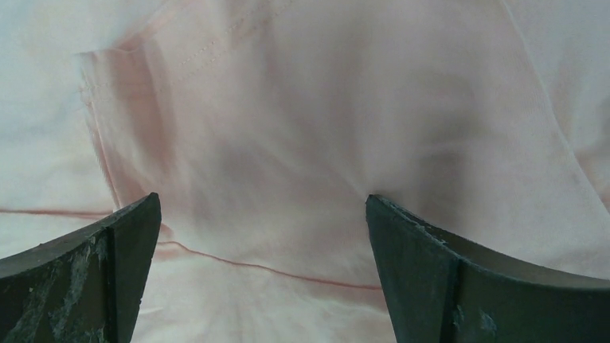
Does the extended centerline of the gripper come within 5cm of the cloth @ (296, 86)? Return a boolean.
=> true
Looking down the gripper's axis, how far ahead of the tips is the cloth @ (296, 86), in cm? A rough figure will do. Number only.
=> 4
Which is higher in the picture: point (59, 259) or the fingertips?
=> the fingertips
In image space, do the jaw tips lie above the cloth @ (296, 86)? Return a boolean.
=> false
